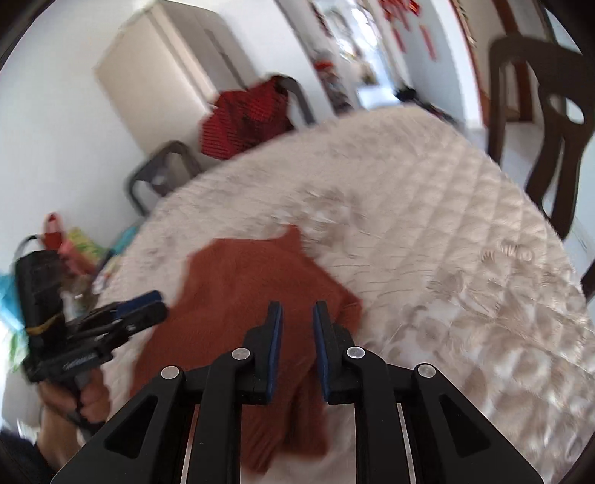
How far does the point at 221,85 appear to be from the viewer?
3.349 ft

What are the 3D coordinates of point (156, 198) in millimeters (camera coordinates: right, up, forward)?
(-656, 208, 933)

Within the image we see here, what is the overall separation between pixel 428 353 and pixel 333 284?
0.287 ft

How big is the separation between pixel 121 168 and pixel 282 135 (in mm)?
929

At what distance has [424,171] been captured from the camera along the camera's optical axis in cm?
23.9

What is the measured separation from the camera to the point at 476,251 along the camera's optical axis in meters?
0.145

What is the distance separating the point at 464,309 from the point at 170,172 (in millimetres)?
1060

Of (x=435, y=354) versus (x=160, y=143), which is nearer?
(x=435, y=354)

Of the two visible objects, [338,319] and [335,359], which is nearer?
[335,359]

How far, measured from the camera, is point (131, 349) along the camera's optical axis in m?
0.235

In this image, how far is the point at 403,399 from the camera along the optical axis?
65 mm

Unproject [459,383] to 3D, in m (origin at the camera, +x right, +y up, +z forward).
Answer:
(0.096, -0.082, 0.093)

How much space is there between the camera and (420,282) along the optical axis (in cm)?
15.4

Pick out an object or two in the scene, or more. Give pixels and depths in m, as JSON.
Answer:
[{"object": "grey chair", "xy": [161, 171], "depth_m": 0.855}]

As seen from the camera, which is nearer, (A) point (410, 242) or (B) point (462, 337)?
(B) point (462, 337)

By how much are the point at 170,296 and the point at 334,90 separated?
3.264 m

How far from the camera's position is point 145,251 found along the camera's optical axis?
48.1 centimetres

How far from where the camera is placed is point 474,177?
19.5 cm
